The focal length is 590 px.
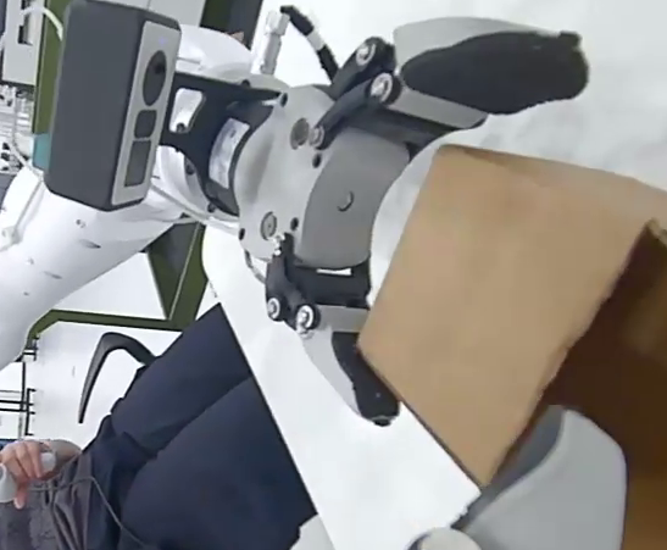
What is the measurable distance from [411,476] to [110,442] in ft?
2.13

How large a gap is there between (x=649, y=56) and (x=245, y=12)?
72.6 cm

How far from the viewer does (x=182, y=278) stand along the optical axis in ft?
3.33

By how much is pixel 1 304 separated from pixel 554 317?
41.5 centimetres

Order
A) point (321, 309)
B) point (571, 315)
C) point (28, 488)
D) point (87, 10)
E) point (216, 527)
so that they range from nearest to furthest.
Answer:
point (571, 315), point (87, 10), point (321, 309), point (216, 527), point (28, 488)

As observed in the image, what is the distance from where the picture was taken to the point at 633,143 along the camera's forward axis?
9.85 inches

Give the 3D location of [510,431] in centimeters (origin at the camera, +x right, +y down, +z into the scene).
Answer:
(4.7, 4.2, 17.2)

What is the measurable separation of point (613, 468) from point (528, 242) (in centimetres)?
9.5

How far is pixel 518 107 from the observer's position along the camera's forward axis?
0.22 meters

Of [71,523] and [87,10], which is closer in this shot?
[87,10]

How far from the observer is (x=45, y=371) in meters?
4.73

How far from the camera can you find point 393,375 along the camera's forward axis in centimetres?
21.3

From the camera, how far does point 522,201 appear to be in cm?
17.9

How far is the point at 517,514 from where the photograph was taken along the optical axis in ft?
0.26

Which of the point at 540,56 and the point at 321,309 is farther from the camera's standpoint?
the point at 321,309

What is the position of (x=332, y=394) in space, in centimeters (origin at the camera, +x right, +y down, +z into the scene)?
(-0.1, 7.9, 40.8)

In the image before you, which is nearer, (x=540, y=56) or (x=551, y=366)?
(x=551, y=366)

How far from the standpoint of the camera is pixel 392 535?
1.107 feet

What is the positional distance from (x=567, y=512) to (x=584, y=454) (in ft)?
0.04

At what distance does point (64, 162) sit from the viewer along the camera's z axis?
199mm

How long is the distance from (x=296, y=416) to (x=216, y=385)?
323 millimetres

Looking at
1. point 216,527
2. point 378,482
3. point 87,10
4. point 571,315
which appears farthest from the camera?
point 216,527

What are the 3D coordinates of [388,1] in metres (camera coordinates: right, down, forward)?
(0.028, -0.161, 0.387)
